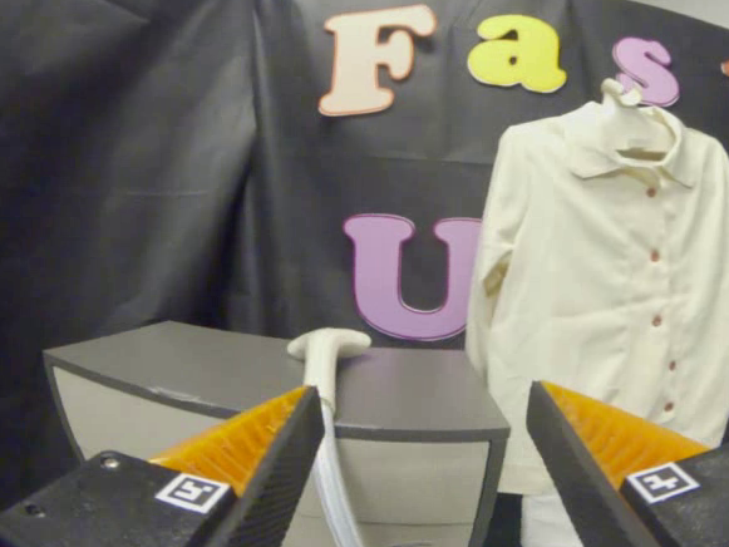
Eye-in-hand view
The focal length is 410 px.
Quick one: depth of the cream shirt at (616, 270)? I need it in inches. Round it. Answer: 18 in
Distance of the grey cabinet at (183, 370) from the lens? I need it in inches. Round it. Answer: 18 in
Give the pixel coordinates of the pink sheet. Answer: pink sheet not visible
